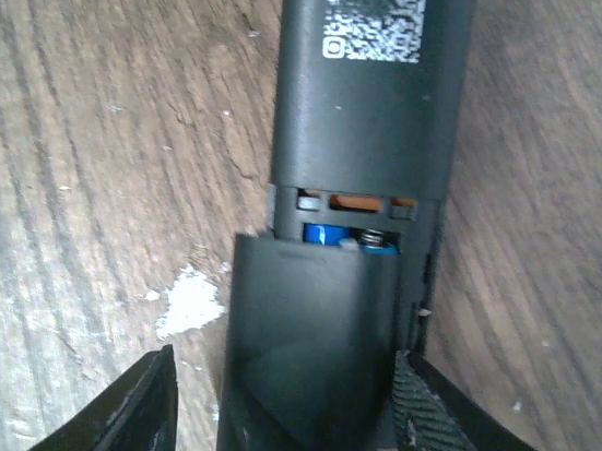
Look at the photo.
Give me the direct distance from the surface at <531, 152> to the surface at <260, 125>. [cm] Round it.
It's about 8cm.
Give me the direct distance from the surface at <204, 273> to the surface at <42, 68>. [cm] Round it.
It's about 9cm.
Give me the direct distance from the surface at <391, 58> to the surface at <174, 185>. [cm] Round it.
It's about 7cm.
Which sits closer to the camera, the surface at <391, 58> or the surface at <260, 125>, in this frame?
That would be the surface at <391, 58>.
Are the camera and the surface at <174, 185> less than 6cm apart? Write 1 for yes and 0 for no.
0
From where this photo was taken, how far away is the surface at <204, 273>? [cm] Round it.
Estimated at 12cm.
